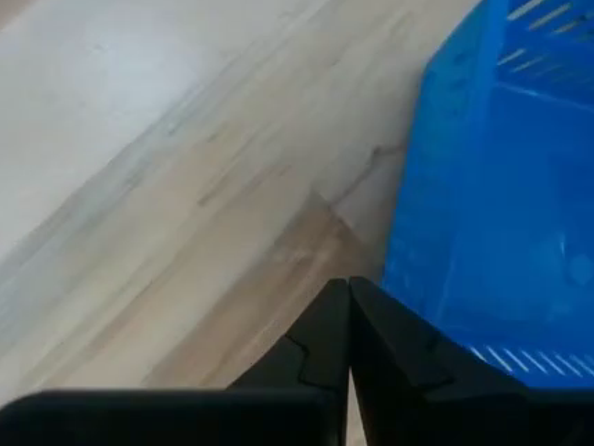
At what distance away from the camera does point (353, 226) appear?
14.7 cm

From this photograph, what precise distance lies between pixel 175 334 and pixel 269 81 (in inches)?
3.29

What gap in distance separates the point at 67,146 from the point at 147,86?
2.8 cm

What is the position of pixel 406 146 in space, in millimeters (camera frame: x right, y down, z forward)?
(36, -25, 146)

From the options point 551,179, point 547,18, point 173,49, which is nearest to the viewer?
point 547,18

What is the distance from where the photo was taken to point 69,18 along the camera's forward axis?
0.403ft

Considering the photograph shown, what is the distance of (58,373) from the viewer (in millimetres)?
137

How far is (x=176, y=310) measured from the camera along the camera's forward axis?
0.141 metres

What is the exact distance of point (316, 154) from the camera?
14.1 cm

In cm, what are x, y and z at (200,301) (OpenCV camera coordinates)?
(-3.0, 2.5, 14.2)

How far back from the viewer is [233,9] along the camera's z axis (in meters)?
0.130

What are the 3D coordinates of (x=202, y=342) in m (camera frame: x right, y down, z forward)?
(-0.030, 0.038, 0.144)

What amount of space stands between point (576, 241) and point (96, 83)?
17.1cm

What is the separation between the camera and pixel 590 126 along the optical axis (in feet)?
0.514

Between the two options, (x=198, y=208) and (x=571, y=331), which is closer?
(x=198, y=208)

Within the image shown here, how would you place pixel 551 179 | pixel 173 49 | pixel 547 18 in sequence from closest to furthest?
1. pixel 547 18
2. pixel 173 49
3. pixel 551 179

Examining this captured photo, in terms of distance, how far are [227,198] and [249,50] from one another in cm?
4.5

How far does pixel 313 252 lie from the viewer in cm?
14.6

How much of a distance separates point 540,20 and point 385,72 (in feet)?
0.150

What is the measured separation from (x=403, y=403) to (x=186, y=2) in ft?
0.390

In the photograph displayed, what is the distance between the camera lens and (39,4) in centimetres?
12.1

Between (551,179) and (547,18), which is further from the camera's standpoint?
(551,179)
